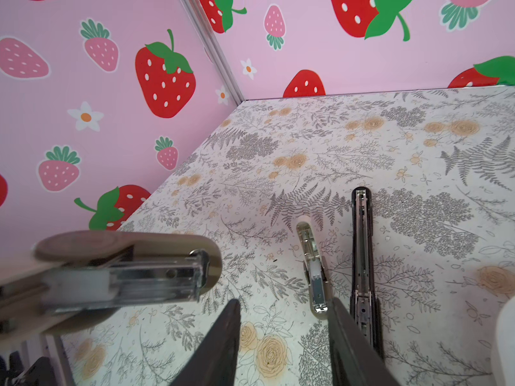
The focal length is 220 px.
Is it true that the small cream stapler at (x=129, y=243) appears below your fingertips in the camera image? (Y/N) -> N.
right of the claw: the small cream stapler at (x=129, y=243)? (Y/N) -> N.
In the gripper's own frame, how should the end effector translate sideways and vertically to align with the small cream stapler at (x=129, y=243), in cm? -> 6.3 to the left, 2.7 up
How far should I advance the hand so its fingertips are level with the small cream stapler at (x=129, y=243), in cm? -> 0.9
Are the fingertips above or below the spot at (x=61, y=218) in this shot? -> Below.
